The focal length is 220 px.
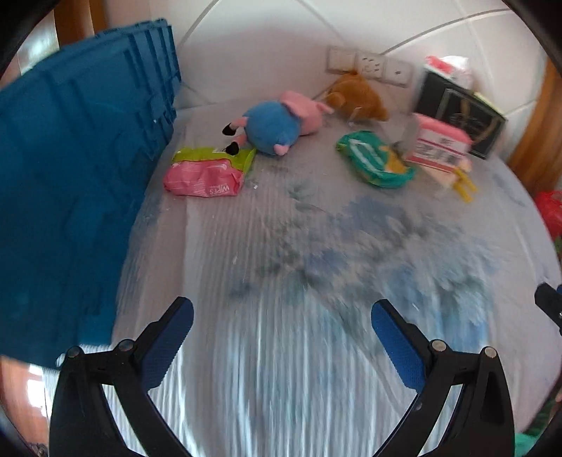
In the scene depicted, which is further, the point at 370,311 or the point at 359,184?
the point at 359,184

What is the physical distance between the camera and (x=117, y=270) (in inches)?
9.35

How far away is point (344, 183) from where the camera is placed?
1.113 feet

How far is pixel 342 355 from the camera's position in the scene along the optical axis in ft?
0.669

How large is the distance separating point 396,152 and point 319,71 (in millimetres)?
332

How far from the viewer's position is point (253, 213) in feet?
1.010

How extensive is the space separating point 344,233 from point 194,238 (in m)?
0.208

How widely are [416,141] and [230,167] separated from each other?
0.307 metres

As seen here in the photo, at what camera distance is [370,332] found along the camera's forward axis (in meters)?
0.215

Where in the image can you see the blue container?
[70, 176]

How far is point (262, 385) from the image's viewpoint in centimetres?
18.9

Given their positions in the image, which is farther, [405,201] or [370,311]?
[405,201]

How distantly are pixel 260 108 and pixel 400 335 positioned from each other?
0.373 metres

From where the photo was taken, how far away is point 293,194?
1.071 feet

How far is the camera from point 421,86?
424 mm

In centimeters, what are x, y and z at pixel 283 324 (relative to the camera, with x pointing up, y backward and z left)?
(-9.7, -22.5, -0.4)

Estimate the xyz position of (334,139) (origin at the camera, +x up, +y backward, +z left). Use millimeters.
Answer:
(205, -411, -114)

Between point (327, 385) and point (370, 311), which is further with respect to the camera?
point (370, 311)
